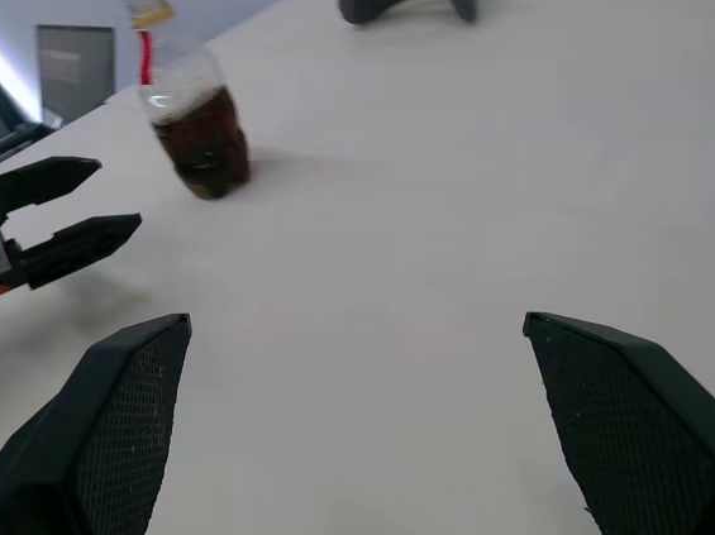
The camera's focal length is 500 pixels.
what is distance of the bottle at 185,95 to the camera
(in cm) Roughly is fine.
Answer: Approximately 36 centimetres.
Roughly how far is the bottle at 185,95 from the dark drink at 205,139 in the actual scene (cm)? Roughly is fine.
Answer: Approximately 4 centimetres.
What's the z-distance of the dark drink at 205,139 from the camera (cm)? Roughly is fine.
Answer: Approximately 38 centimetres.
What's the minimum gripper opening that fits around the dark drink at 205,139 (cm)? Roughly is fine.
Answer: Approximately 6 centimetres.
